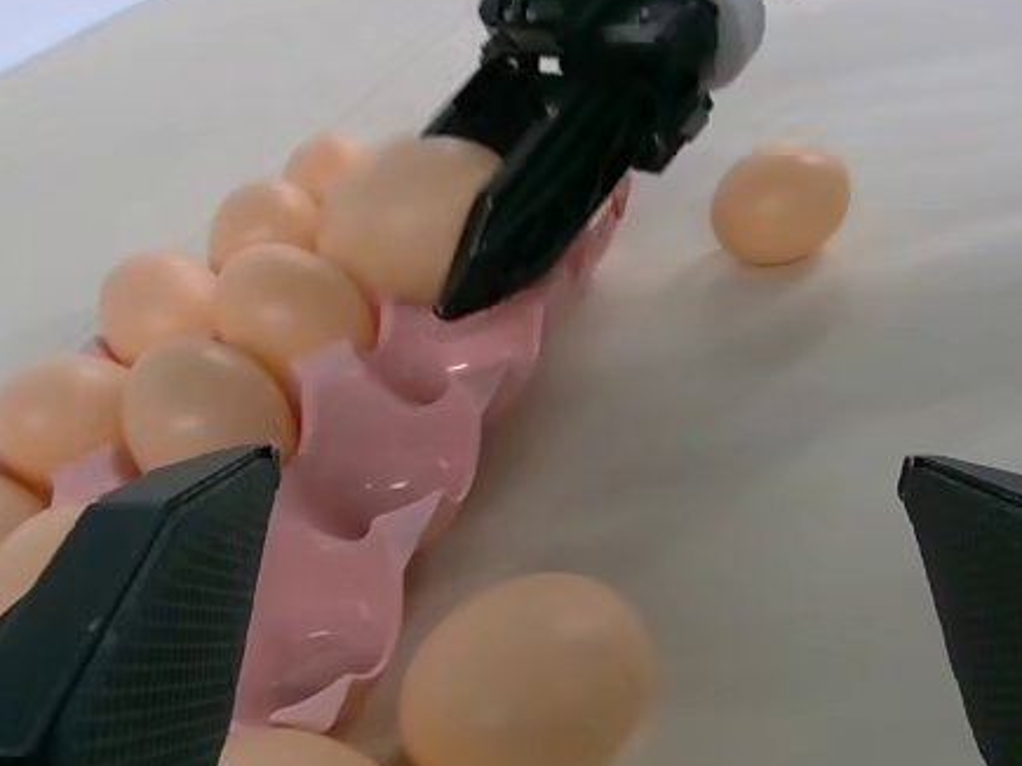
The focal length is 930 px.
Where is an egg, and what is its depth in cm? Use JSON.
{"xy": [522, 694], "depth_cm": 17.1}
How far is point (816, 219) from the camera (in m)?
0.298
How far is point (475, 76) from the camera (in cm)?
26.8
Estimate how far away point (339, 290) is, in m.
0.244
